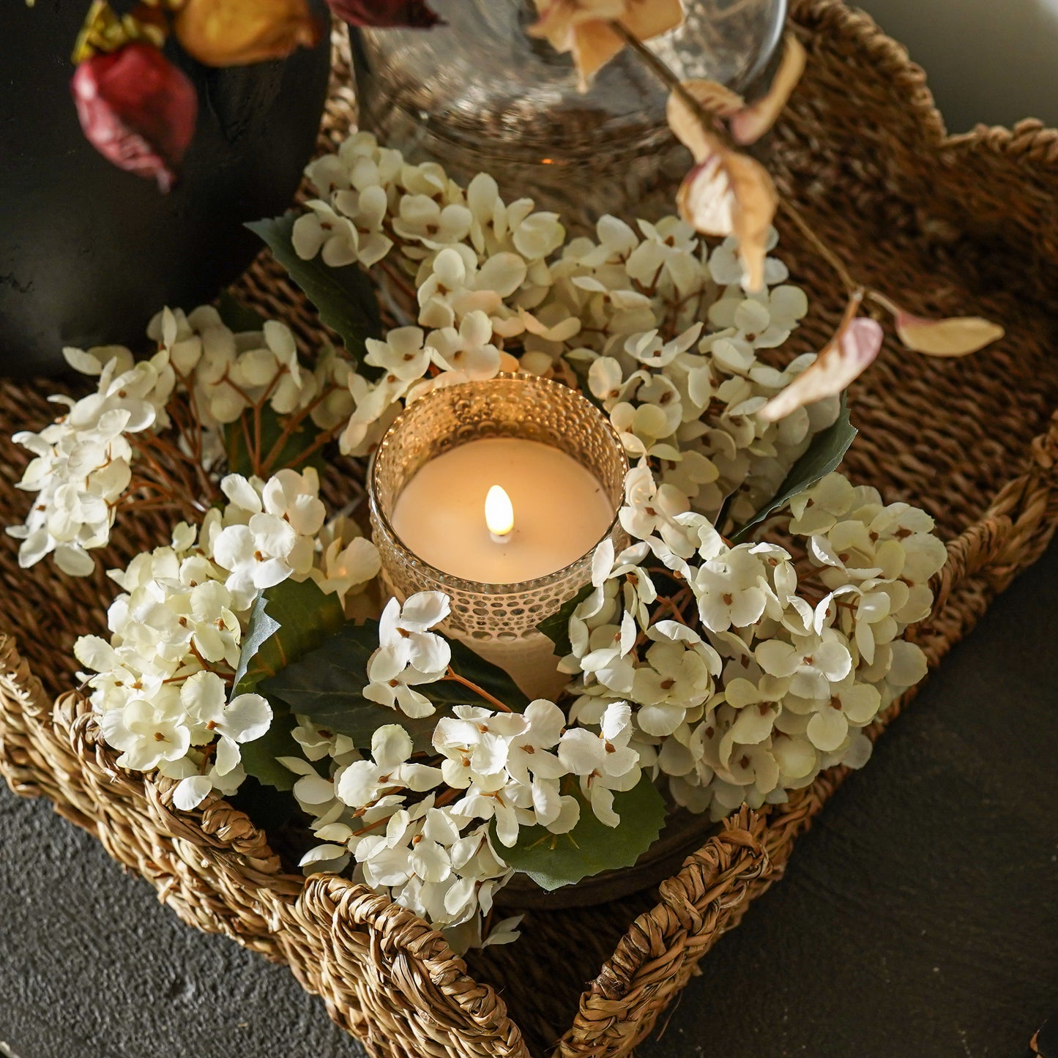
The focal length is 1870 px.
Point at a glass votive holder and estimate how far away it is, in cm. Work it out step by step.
Position in the image: (476, 421)
Opposite edges: (492, 380), (530, 694)
Size in the image = sqrt((530 - 492)^2 + (694 - 380)^2) = 316 px
Real size: about 11.4 cm
Distance = focal length * real size / size in the image = 1870 * 11.4 / 316 = 67.5 cm
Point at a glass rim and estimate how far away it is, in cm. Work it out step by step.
Position in the image: (492, 585)
Opposite edges: (375, 545), (613, 428)
Size in the image = sqrt((613 - 375)^2 + (545 - 428)^2) = 265 px
Real size: about 8.8 cm
Distance = focal length * real size / size in the image = 1870 * 8.8 / 265 = 62.1 cm
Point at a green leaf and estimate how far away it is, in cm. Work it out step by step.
Position in the image: (348, 680)
Opposite edges: (261, 684), (523, 695)
Size in the image = sqrt((523 - 261)^2 + (695 - 684)^2) = 262 px
Real size: about 9.0 cm
Distance = focal length * real size / size in the image = 1870 * 9.0 / 262 = 64.2 cm
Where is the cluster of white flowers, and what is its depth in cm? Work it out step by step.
Position in the image: (646, 616)
Opposite edges: (23, 482), (925, 584)
Size in the image = sqrt((925 - 23)^2 + (584 - 482)^2) = 908 px
Real size: about 31.6 cm
Distance = focal length * real size / size in the image = 1870 * 31.6 / 908 = 65.1 cm
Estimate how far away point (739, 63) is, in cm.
76.7
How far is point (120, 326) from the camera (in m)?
0.736
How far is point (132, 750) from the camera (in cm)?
62.5
